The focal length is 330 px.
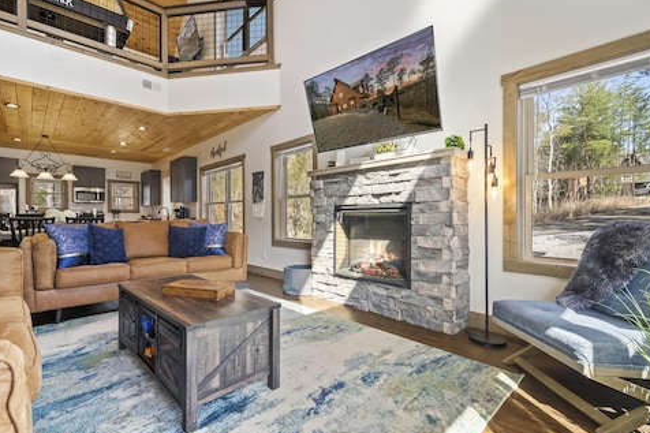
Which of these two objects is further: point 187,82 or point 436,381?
point 187,82

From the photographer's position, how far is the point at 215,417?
1.52 m

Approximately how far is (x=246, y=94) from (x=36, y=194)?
18.8 feet

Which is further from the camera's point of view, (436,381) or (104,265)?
(104,265)

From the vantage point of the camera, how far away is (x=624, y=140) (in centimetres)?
241

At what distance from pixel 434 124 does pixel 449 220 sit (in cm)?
82

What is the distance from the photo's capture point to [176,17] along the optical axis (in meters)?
4.77

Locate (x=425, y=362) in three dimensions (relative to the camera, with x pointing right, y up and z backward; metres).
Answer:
(0.64, -0.96, -2.23)

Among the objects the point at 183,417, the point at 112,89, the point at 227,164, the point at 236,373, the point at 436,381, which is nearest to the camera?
the point at 183,417

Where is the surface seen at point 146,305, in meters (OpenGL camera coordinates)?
(-1.03, -0.51, -1.77)

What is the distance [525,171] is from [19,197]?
350 inches

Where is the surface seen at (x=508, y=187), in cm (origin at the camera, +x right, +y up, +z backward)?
(144, 22, -279)

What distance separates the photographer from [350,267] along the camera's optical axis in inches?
150

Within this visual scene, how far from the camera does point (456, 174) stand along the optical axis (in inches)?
113

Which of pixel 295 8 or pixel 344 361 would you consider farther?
pixel 295 8

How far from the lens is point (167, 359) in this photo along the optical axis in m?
1.60

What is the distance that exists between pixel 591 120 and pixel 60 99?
5.57m

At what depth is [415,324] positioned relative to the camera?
9.93 ft

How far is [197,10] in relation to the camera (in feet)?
15.4

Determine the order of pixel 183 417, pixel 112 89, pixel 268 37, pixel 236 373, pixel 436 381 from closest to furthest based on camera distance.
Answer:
pixel 183 417 → pixel 236 373 → pixel 436 381 → pixel 112 89 → pixel 268 37

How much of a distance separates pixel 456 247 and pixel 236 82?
3.74m

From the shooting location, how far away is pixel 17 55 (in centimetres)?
333

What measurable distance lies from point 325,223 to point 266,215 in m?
1.67
